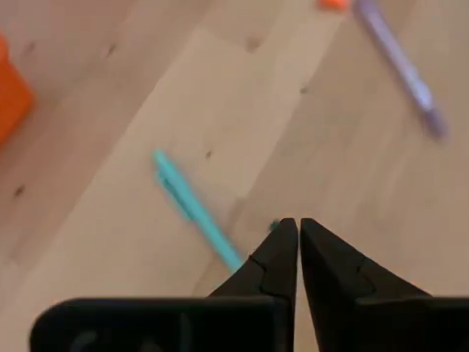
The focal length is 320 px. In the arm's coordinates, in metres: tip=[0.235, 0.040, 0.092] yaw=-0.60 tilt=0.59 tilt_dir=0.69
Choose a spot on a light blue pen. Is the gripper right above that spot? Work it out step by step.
Light blue pen: pixel (194, 207)
Going straight down, the gripper lands at: (258, 240)
Error right in the picture ≈ -0.041 m
Error up in the picture ≈ 0.021 m
Picture right, in the arm's axes = (cos(yaw), sin(yaw)) = (cos(-0.60), sin(-0.60)) = (0.825, -0.565)
Picture up, in the arm's axes = (-sin(yaw), cos(yaw)) = (0.565, 0.825)
Move = error right · picture right + error up · picture up = -0.041 · (0.825, -0.565) + 0.021 · (0.565, 0.825) = (-0.022, 0.040) m
Target = tip + move = (0.235, 0.040) + (-0.022, 0.040) = (0.213, 0.080) m
Length of the move = √((-0.022)² + 0.040²) = 0.046 m
Lined up (within 0.02 m)? 0.046 ≥ 0.02, so no
